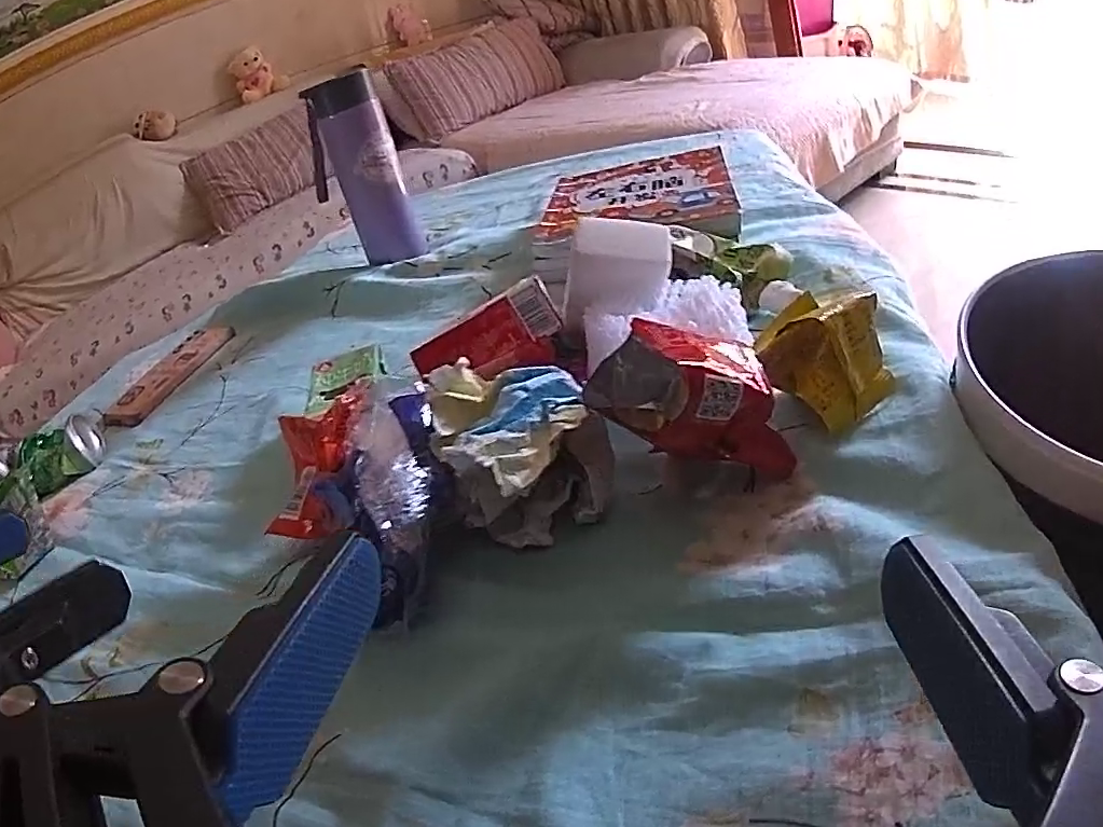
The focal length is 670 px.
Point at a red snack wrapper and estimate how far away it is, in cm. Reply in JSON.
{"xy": [699, 398], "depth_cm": 23.0}
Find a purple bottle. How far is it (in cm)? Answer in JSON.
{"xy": [345, 121], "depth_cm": 54.1}
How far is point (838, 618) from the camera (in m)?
0.196
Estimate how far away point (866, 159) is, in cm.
182.5
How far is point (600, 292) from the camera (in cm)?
33.2
